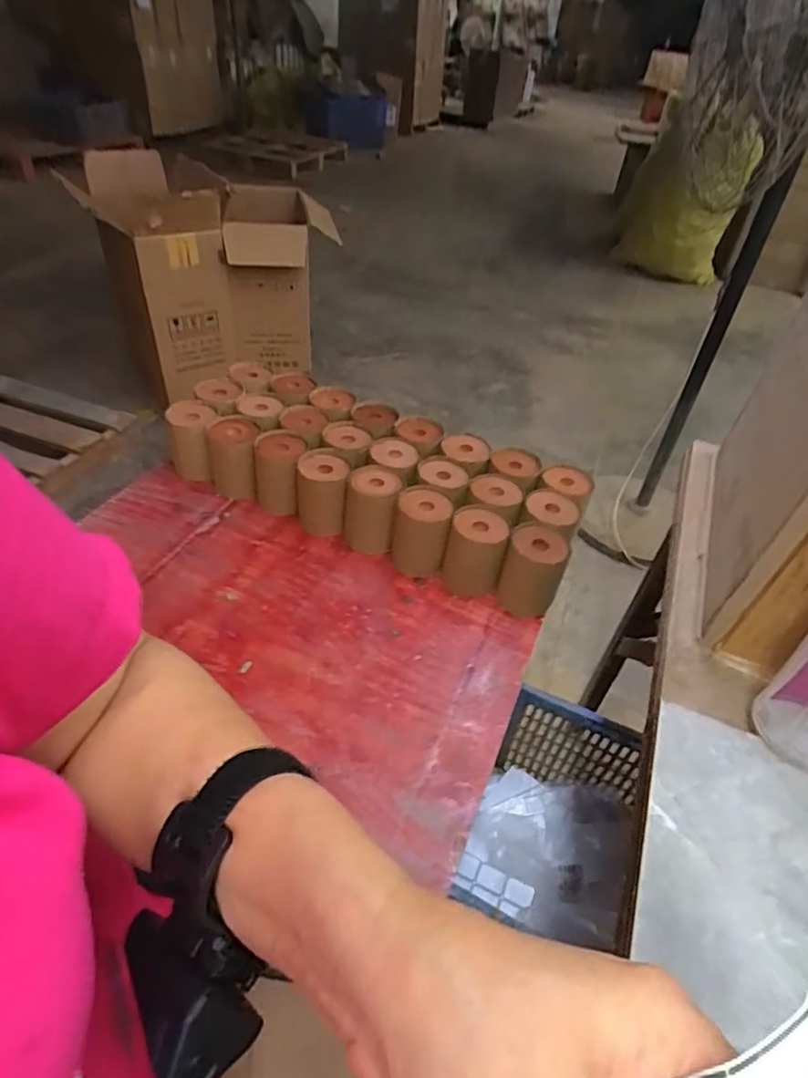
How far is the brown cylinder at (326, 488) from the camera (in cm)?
92.7
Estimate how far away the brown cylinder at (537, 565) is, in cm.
85.5
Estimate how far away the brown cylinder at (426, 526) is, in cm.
88.6
